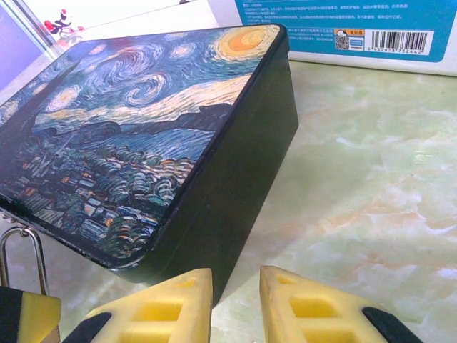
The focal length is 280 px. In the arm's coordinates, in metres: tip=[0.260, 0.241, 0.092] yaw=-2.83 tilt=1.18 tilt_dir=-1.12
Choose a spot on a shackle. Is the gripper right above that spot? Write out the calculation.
Shackle: pixel (21, 250)
Going straight down, the gripper lands at: (282, 331)
Gap right in the picture ~ -0.229 m
Gap up in the picture ~ 0.080 m
Picture right, in the arm's axes = (cos(yaw), sin(yaw)) = (cos(-2.83), sin(-2.83)) = (-0.952, -0.307)
Picture up, in the arm's axes = (-sin(yaw), cos(yaw)) = (0.307, -0.952)
Move = gap right * picture right + gap up * picture up = -0.229 * (-0.952, -0.307) + 0.080 * (0.307, -0.952) = (0.243, -0.006) m
Target = tip + move = (0.260, 0.241) + (0.243, -0.006) = (0.503, 0.235) m
Length of the move = sqrt(0.243**2 + (-0.006)**2) = 0.243 m
Lined up (within 0.02 m)? 0.243 >= 0.02, so no
